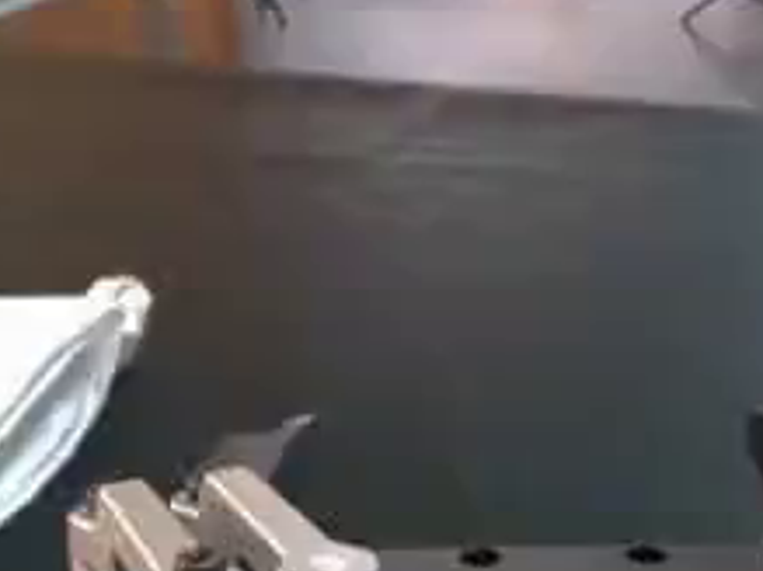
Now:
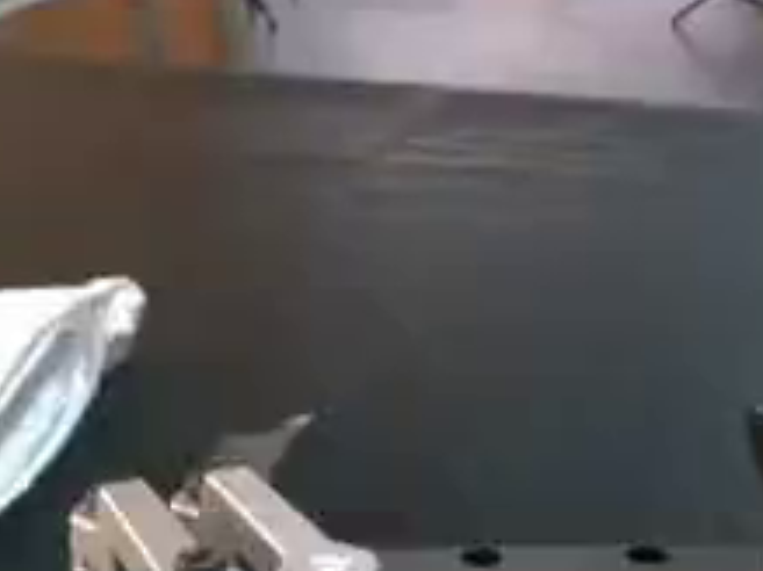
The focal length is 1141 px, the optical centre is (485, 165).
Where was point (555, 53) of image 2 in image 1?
[565, 51]
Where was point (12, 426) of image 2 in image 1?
[23, 439]
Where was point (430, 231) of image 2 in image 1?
[437, 231]
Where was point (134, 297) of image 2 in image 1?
[140, 298]
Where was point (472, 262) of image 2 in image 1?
[479, 263]
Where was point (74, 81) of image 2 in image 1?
[83, 78]
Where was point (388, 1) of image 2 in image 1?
out of view
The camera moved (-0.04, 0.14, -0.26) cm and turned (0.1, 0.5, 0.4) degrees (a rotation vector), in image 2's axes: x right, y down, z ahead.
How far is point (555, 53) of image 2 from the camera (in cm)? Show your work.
Same point in image 1: (565, 51)
Lens distortion: small
Without the rotation = (565, 51) rotated by (-0.1, -0.5, -0.4) degrees = (554, 53)
Shift in x = 554 - 555 = -1 px, too small to triangulate
Depth ≈ 338.4 cm
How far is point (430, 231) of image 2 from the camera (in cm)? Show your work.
Same point in image 1: (437, 231)
Lens distortion: small
Without the rotation = (437, 231) rotated by (-0.1, -0.5, -0.4) degrees = (427, 233)
Shift in x = 427 - 430 = -3 px, too small to triangulate
Depth ≈ 50.2 cm
